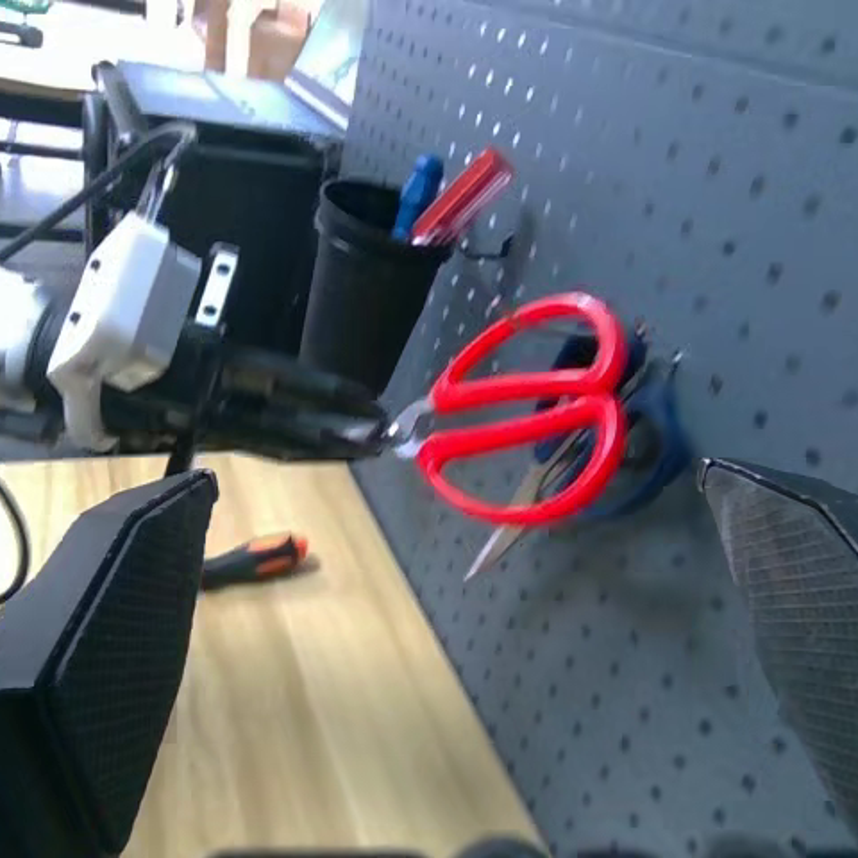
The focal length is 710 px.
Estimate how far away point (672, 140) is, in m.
0.284
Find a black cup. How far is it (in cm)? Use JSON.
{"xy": [372, 281], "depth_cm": 39.0}
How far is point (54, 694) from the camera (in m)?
0.061
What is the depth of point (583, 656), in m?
0.348
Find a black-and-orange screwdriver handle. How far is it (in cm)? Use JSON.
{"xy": [265, 558], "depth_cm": 50.3}
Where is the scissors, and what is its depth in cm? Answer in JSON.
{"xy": [581, 392], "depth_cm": 25.6}
